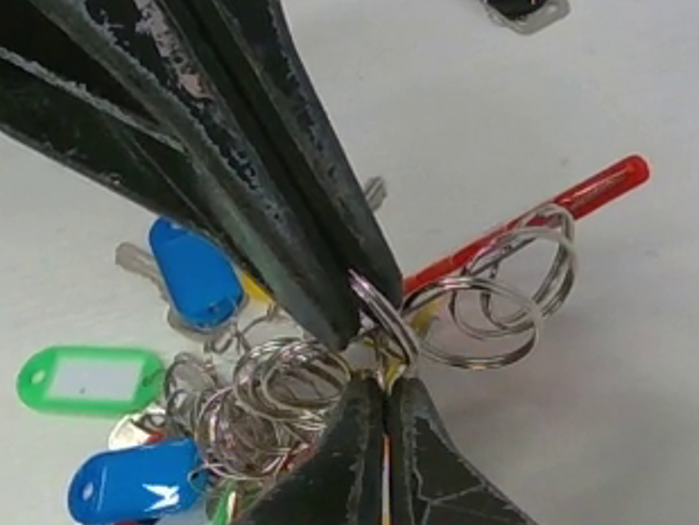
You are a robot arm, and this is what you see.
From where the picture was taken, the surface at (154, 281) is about 29.5 centimeters away.
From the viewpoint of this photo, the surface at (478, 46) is 31.8 centimeters away.
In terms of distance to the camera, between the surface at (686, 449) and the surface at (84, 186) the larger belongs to the surface at (84, 186).
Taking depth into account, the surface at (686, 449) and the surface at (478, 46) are 16.0 centimeters apart.
